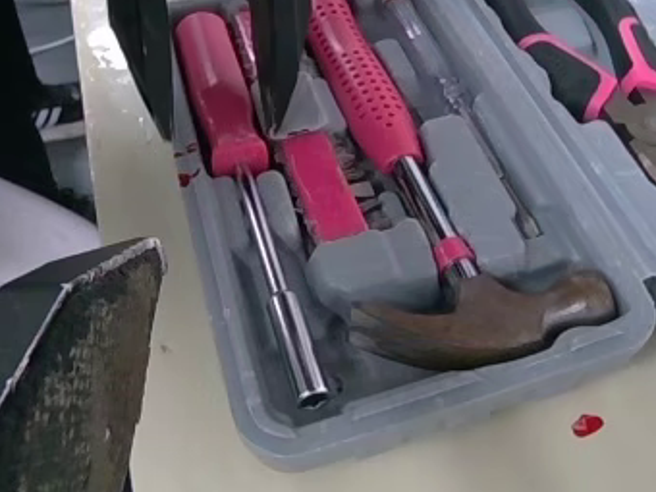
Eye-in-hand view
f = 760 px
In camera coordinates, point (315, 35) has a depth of 28 centimetres.
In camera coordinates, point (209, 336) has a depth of 22 centimetres.
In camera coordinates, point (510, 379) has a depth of 19 centimetres.
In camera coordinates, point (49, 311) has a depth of 7 centimetres.
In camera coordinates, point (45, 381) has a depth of 7 centimetres.
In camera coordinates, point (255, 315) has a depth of 22 centimetres.
